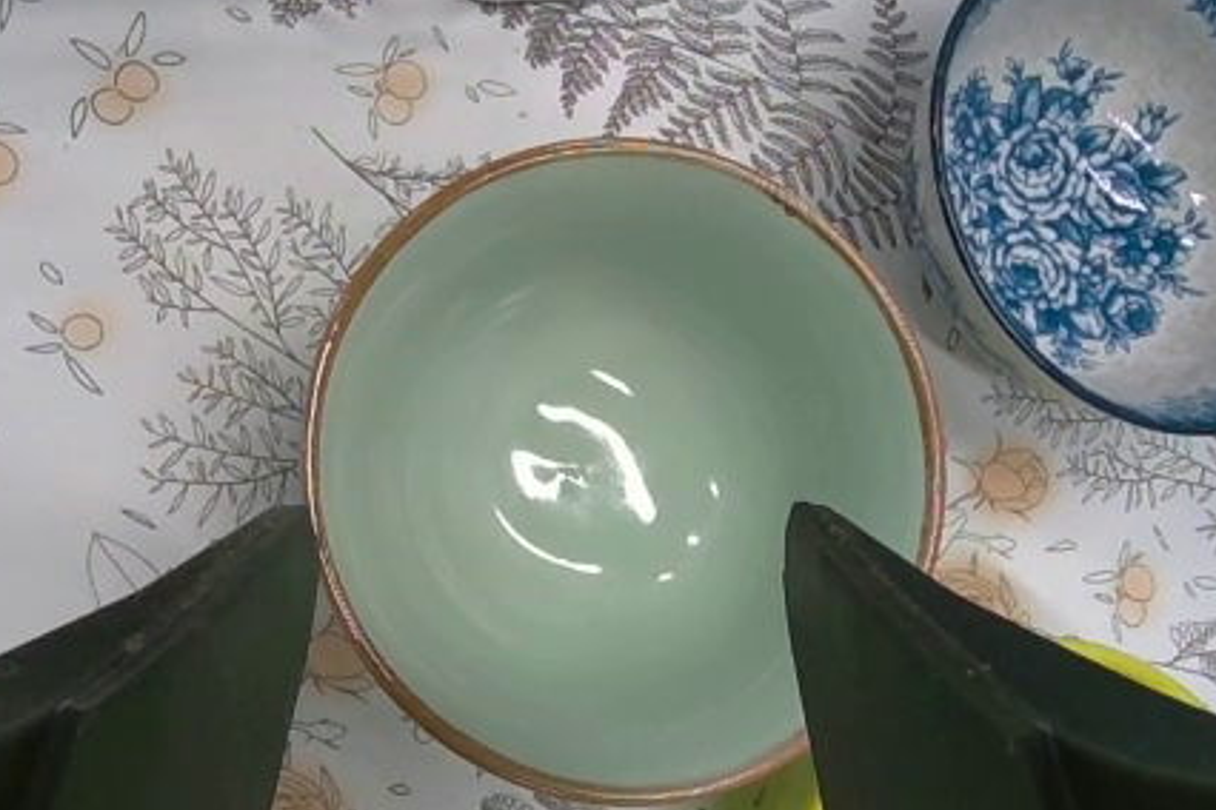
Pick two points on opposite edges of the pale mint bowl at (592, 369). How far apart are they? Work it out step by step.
Actual size: about 11.7 cm
Opposite edges: (431, 730), (789, 201)
Size in pixels = sqrt((789 - 431)^2 + (730 - 201)^2) = 639 px
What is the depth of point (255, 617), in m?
0.12
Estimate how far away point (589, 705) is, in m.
0.21
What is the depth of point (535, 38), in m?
0.28
